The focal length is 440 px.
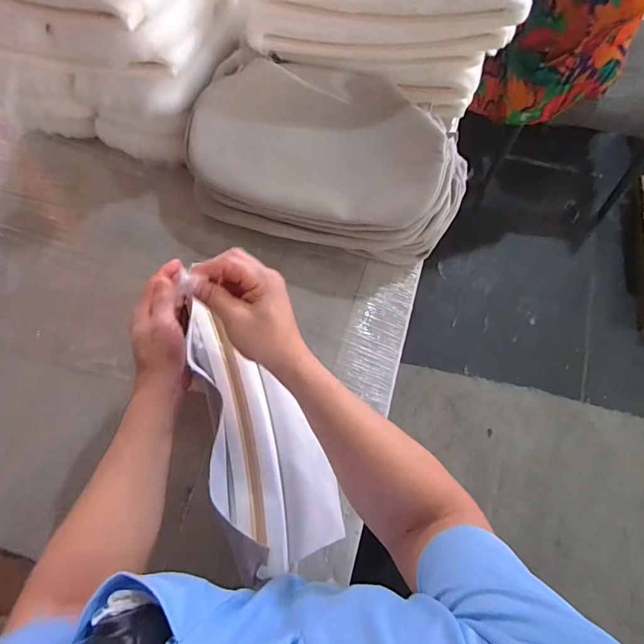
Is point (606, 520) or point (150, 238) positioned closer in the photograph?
point (150, 238)

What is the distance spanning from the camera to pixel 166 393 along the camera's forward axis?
0.48m

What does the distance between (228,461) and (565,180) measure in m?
1.76

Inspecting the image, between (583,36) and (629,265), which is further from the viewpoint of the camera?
(629,265)

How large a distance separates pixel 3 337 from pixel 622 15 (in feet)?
5.13

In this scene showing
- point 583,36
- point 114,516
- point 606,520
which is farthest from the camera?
point 606,520

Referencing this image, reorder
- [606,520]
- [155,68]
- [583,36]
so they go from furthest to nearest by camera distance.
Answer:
[606,520] → [583,36] → [155,68]

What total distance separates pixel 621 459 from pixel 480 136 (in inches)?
45.79

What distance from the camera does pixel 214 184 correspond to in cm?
79.0

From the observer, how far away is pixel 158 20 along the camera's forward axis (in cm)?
70.1

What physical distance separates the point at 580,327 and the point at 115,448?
5.211 ft

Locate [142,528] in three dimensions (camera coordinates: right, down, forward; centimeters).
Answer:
(-17.8, 20.6, 43.8)

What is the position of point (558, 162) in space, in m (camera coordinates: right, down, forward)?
(0.927, -0.626, 1.726)

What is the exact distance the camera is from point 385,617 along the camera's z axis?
11.64 inches

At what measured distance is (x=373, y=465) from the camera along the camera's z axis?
433mm

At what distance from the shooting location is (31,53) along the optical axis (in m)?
0.76

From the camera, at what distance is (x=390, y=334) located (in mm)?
793

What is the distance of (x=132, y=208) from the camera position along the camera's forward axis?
89.5cm

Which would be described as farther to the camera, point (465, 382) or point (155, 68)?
point (465, 382)

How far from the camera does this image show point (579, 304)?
5.220 ft

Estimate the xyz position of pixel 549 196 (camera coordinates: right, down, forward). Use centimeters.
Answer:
(91.2, -50.4, 176.4)

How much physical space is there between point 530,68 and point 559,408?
3.431 ft

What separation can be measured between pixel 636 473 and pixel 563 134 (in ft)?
4.03
